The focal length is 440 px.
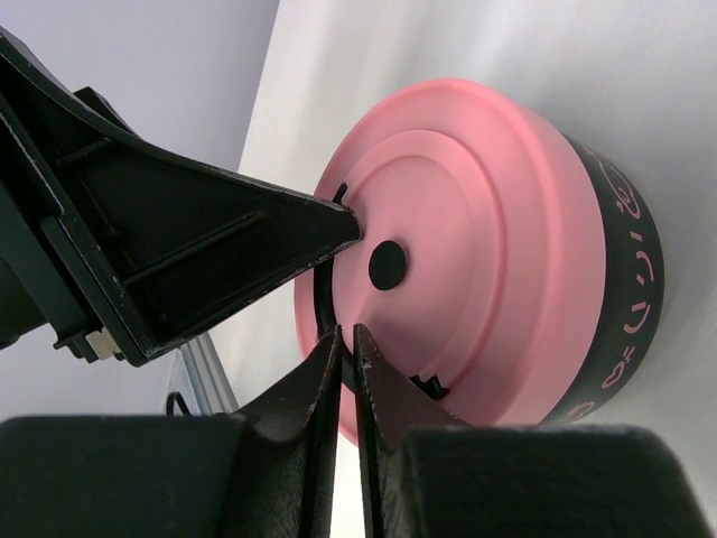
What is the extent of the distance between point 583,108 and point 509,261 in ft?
0.330

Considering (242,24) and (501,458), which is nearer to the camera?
(501,458)

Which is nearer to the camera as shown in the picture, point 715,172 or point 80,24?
point 715,172

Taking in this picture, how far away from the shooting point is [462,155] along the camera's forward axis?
4.68 inches

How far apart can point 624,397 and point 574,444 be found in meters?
0.138

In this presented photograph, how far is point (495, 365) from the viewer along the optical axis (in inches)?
4.12

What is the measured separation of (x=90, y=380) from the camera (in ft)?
1.997

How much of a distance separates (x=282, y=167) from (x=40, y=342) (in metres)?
0.415

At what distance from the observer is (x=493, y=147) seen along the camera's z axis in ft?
0.369

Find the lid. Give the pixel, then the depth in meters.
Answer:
(482,224), 0.112 meters

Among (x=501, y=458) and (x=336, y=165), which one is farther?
(x=336, y=165)

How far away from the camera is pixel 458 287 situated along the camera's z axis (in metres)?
0.117

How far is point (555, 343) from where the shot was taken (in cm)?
9.9

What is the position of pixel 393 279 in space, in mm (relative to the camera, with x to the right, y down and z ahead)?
(11, 2, 137)

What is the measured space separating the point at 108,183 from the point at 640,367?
180mm

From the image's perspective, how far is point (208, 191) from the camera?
142 millimetres

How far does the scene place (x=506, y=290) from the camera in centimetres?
10.5

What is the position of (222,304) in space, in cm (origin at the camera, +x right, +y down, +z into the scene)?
(-4.5, 1.0, 14.4)
